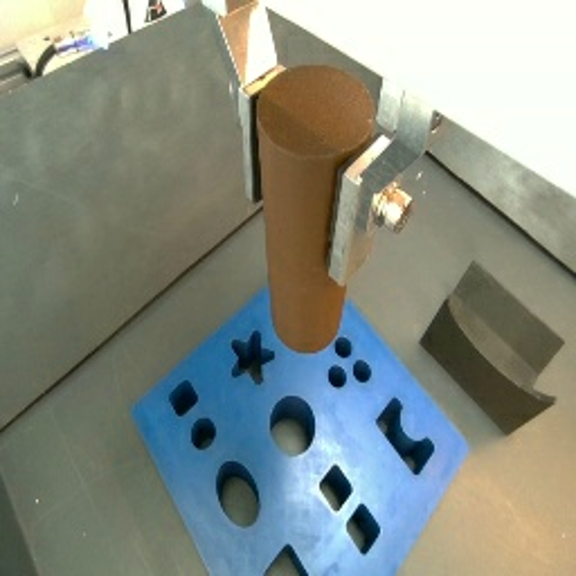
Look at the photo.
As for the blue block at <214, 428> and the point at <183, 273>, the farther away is the point at <183, 273>.
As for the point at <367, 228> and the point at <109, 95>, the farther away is the point at <109, 95>.
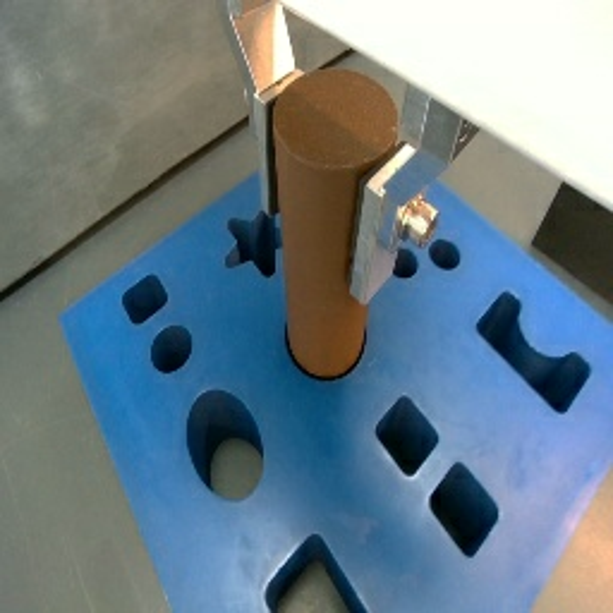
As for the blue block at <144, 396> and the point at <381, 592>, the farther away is the blue block at <144, 396>.
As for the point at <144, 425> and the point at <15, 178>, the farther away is the point at <15, 178>.
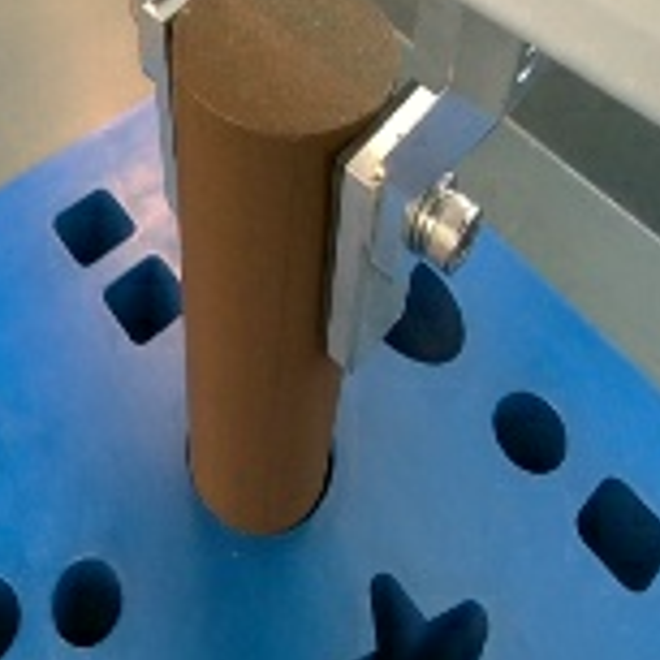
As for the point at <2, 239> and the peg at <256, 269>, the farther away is the point at <2, 239>.
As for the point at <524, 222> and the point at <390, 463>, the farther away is the point at <524, 222>.
